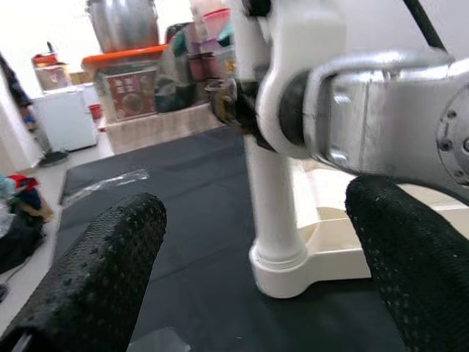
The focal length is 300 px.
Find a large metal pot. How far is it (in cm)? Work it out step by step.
Pixel: (124, 23)
Endpoints: (93, 26), (155, 20)
Size in pixels = sqrt((155 - 93)^2 + (26 - 20)^2) = 62 px
Physical size: about 24.6 cm
Distance from the camera = focal length * physical size / size in pixels = 300 * 24.6 / 62 = 119.0 cm
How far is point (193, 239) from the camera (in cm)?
37.2
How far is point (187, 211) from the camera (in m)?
0.441
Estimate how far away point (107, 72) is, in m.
1.173
